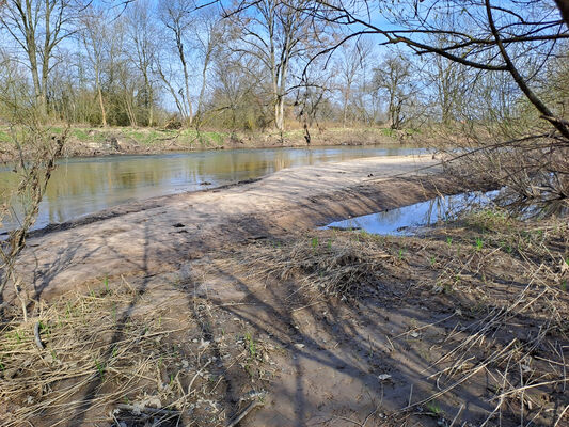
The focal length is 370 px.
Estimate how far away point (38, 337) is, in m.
2.857
